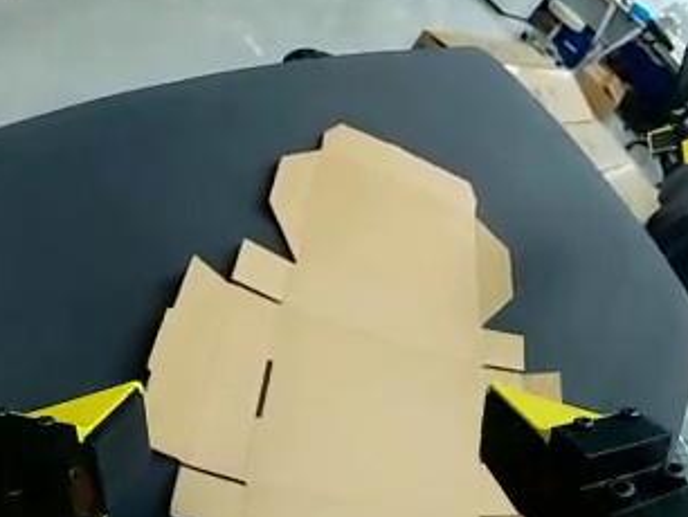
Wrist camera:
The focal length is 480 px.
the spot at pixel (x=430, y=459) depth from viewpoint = 34.2cm.
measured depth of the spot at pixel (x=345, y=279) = 39.4cm.
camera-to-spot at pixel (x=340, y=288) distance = 38.7cm.
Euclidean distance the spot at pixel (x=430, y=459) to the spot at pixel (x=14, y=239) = 35.2cm.
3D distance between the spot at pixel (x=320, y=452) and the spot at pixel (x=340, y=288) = 13.5cm.
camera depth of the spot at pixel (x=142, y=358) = 29.1cm.
